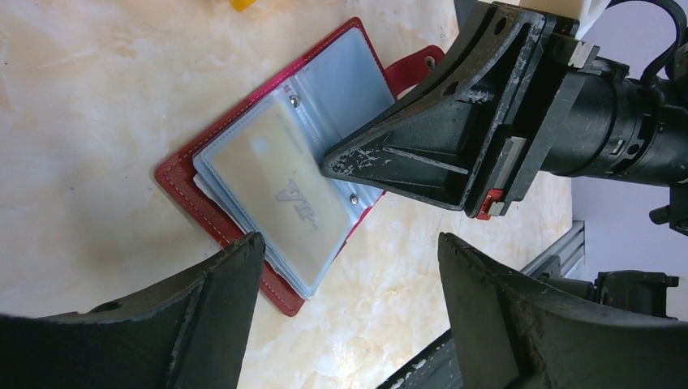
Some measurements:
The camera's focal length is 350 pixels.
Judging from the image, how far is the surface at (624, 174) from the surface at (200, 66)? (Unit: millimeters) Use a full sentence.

The distance from the surface at (624, 174) to the surface at (200, 66) is 225 millimeters.

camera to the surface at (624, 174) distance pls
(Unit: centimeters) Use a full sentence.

The distance from the camera to the surface at (624, 174) is 19.0 centimeters.

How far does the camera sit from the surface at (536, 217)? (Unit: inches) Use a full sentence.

The surface at (536, 217) sits 19.8 inches from the camera.

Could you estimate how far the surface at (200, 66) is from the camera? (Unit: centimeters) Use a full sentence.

Relative to the camera, the surface at (200, 66) sits at a depth of 15.7 centimeters.

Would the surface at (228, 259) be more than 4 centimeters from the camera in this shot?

Yes

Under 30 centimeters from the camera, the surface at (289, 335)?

Yes

